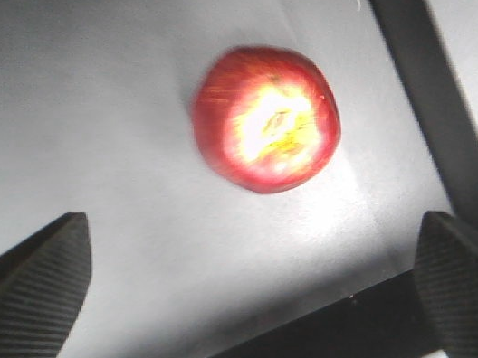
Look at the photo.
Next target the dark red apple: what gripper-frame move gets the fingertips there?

0.2 in to the right, 0.4 in up and 3.0 in forward in the hand's frame.

